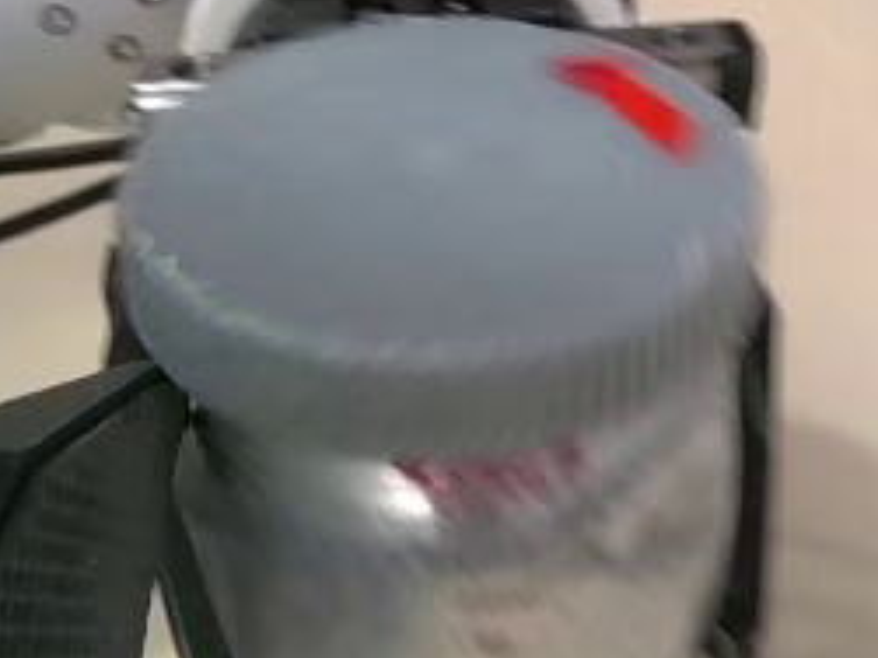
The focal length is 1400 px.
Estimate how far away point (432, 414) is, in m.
0.093
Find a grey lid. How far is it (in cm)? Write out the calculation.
Position in the image: (449, 236)
Edge pixels: (120, 238), (757, 238)
Span in pixels = 757 - 120 = 637 px
Actual span: about 4.7 cm
Distance = focal length * actual span / span in pixels = 1400 * 4.7 / 637 = 10.3 cm
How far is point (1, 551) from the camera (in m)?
0.070
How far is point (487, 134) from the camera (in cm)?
11.2
